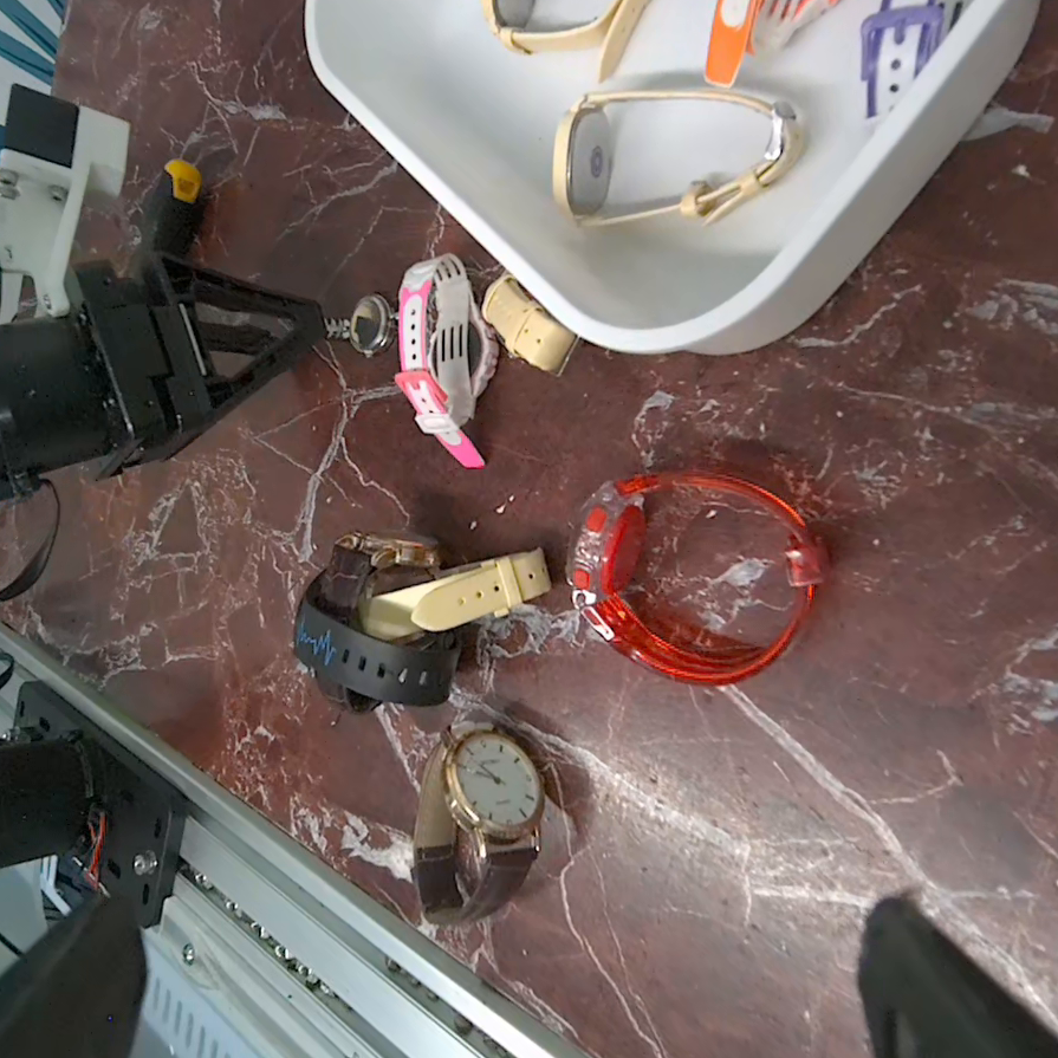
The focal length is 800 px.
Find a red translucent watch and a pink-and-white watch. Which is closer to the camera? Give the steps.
Red translucent watch: at (611, 532), depth ≈ 25.6 cm
Pink-and-white watch: at (437, 380), depth ≈ 30.7 cm
Compare the depths: 25.6 < 30.7
Answer: red translucent watch
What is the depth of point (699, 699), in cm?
26.8
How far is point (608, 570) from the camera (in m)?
0.259
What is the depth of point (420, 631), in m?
0.300
